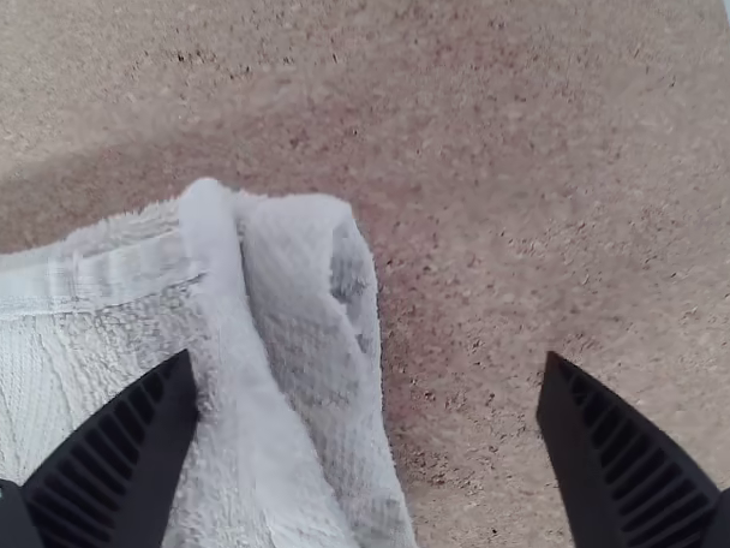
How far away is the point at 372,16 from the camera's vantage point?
0.442ft

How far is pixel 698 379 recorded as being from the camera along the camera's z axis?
0.126m

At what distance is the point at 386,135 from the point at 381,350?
0.144 ft

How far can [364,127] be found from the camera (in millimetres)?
135

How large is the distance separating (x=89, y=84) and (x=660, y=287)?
0.140 meters

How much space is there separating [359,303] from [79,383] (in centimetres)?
6.3

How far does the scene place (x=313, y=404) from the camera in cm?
12.6

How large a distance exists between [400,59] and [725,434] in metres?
0.111

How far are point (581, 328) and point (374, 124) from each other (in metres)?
0.060

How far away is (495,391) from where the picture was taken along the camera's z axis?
13.2cm

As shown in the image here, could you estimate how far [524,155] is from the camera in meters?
0.131

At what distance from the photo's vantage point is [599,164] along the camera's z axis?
0.129 m

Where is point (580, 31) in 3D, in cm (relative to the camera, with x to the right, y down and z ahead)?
(4.7, -5.4, 12.9)

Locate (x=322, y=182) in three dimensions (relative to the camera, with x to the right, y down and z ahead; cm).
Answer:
(-0.9, -1.9, 13.6)

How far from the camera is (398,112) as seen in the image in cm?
13.4

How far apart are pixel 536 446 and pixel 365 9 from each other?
0.101 meters

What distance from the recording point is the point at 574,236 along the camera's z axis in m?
0.129

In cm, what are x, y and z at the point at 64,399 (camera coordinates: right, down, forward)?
(-6.6, 2.7, 12.9)
